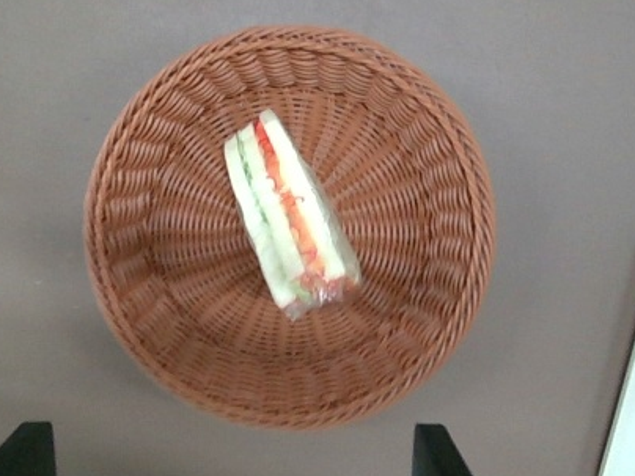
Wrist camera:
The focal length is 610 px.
Question: In the frame, are the jaws right or left of the round reddish-brown basket seen at [154, 324]?
Answer: right

Question: In the image, should the round reddish-brown basket seen at [154, 324] move up or down to reach the sandwich?
Answer: up

Question: Please indicate whether the sandwich is to the left or right of the robot's gripper in the image.
Answer: right

Question: Will the fingertips stop short of the round reddish-brown basket seen at [154, 324] if the gripper is pushed forward 10cm?
Answer: yes

